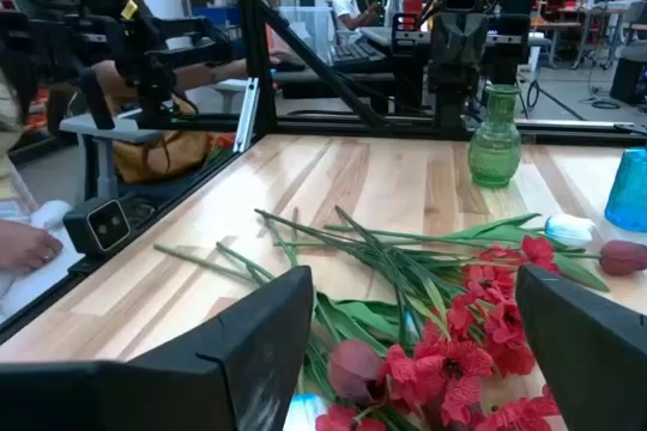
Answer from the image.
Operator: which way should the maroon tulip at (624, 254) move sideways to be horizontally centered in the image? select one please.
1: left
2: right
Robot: 1
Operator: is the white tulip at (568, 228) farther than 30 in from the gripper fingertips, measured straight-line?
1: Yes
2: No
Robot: 2
